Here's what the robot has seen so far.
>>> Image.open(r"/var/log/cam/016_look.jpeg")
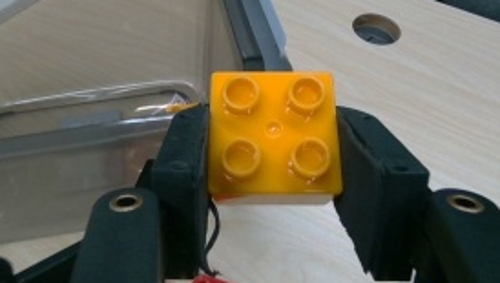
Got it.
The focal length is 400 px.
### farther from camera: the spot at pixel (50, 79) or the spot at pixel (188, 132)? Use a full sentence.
Ranking the spot at pixel (50, 79) and the spot at pixel (188, 132) by depth, the farther comes out as the spot at pixel (50, 79).

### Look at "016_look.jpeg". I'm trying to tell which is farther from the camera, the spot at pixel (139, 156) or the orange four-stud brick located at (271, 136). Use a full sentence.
Of the spot at pixel (139, 156) and the orange four-stud brick located at (271, 136), the more distant from the viewpoint is the spot at pixel (139, 156).

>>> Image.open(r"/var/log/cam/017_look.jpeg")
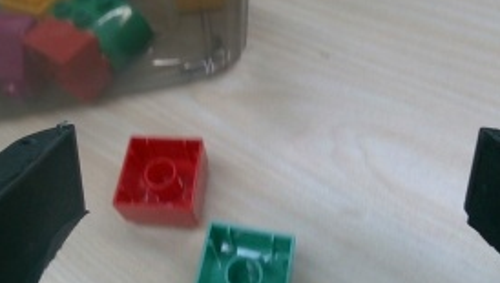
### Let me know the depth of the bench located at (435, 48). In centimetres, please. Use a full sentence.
The depth at the bench located at (435, 48) is 21.9 centimeters.

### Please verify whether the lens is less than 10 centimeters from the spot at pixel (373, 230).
no

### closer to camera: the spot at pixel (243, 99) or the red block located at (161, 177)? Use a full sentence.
Of the spot at pixel (243, 99) and the red block located at (161, 177), the camera is closer to the red block located at (161, 177).

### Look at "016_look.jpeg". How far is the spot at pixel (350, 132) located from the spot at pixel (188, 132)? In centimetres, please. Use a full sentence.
The distance of the spot at pixel (350, 132) from the spot at pixel (188, 132) is about 3.6 centimeters.

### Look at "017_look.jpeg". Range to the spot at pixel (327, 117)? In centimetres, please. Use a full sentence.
The image puts the spot at pixel (327, 117) at a depth of 19.8 centimeters.

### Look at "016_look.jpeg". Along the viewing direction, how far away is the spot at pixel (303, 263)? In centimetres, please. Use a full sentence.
The distance between the lens and the spot at pixel (303, 263) is 27.3 centimeters.

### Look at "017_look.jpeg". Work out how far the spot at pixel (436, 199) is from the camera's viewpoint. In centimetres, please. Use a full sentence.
Along the camera's viewing axis, the spot at pixel (436, 199) is 17.5 centimeters out.

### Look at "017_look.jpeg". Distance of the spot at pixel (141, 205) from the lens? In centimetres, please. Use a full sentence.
The camera is separated from the spot at pixel (141, 205) by 15.2 centimeters.

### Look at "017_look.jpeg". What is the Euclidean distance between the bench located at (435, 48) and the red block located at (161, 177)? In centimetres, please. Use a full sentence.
The vector from the bench located at (435, 48) to the red block located at (161, 177) has a length of 16.3 centimeters.

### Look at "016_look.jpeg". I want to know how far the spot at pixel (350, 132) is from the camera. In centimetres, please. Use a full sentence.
The range from the camera to the spot at pixel (350, 132) is 9.0 centimeters.

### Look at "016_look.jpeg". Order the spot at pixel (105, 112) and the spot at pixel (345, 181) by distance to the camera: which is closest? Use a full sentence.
Measured from the camera, the closer of the spot at pixel (105, 112) and the spot at pixel (345, 181) is the spot at pixel (345, 181).

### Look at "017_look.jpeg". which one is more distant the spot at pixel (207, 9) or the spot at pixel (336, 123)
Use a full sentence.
Seen from the camera, of the spot at pixel (207, 9) and the spot at pixel (336, 123) the further one is the spot at pixel (336, 123).

